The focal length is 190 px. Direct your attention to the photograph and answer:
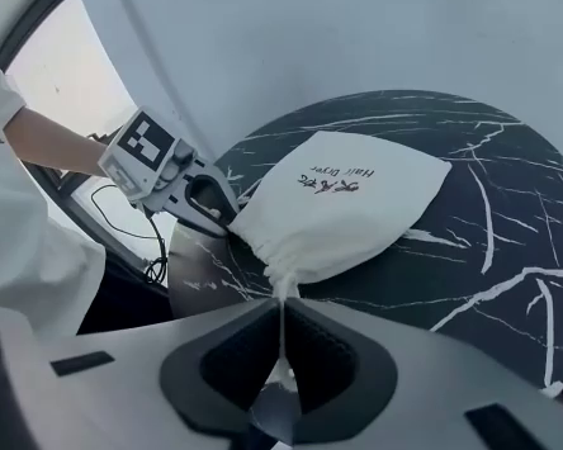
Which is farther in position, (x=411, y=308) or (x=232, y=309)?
(x=411, y=308)

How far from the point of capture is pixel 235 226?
0.269 m

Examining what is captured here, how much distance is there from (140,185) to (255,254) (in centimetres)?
15.4

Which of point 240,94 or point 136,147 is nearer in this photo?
point 136,147

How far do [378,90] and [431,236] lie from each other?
604 millimetres

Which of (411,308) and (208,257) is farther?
(208,257)

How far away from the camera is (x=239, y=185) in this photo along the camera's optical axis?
376mm

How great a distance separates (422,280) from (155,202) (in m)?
0.304

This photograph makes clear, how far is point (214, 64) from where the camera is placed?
443 mm

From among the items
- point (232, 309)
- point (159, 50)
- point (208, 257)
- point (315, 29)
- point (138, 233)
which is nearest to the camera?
point (232, 309)

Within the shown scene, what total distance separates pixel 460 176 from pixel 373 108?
1.093ft

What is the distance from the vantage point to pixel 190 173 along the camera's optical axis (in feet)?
0.800

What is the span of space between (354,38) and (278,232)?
0.714 meters

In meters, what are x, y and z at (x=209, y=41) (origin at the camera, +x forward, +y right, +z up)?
(0.392, -0.215, 0.533)

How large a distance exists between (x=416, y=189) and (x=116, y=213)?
5.189 feet

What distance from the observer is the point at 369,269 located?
18.4 cm

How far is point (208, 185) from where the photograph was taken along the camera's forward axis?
269 mm

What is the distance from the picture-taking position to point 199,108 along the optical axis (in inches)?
20.53

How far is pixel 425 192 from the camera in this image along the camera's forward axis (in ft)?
0.698

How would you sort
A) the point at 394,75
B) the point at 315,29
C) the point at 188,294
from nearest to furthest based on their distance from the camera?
the point at 188,294, the point at 315,29, the point at 394,75

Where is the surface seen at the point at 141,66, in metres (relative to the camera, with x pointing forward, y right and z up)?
(0.362, -0.407, 0.441)

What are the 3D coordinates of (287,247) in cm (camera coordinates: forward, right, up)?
(20.4, 0.6, -2.5)

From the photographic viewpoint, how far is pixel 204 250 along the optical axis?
0.936ft
